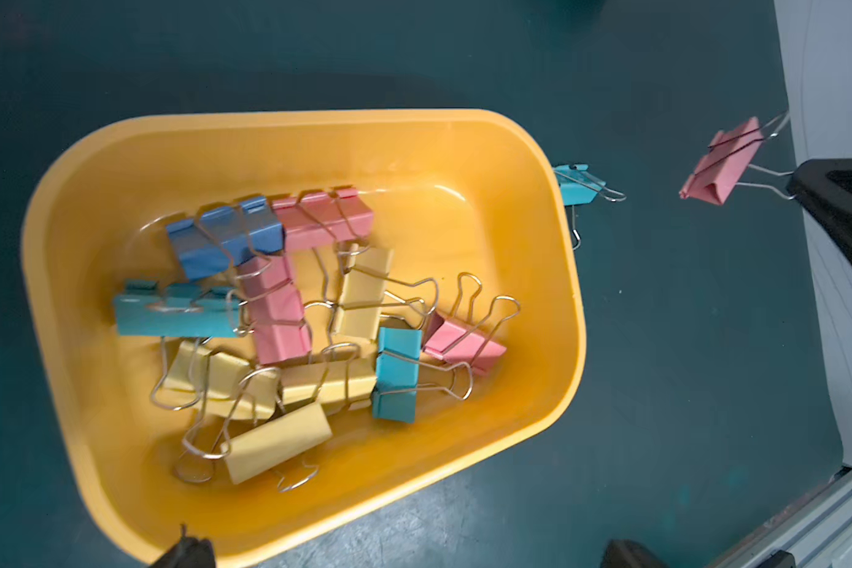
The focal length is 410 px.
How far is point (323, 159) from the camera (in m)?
0.206
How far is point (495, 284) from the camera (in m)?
0.280
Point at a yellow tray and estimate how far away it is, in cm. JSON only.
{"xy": [449, 171], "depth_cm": 26.0}
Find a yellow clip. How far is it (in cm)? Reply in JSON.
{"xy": [277, 440], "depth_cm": 19.9}
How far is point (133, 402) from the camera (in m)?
0.191
